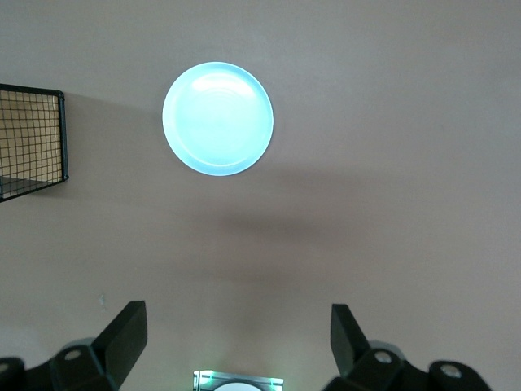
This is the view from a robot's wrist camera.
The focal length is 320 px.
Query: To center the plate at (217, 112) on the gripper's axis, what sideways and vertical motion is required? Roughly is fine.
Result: 2 inches to the left; 6 inches up.
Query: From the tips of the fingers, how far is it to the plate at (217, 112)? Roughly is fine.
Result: ~17 inches.
